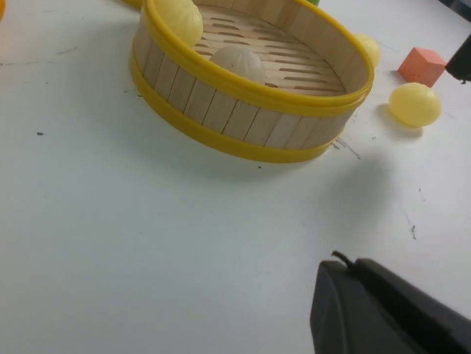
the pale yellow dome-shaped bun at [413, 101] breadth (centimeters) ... 5.2
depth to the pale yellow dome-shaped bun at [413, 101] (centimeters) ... 48.0
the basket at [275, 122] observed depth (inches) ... 13.9
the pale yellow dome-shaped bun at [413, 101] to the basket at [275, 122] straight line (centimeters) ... 22.0
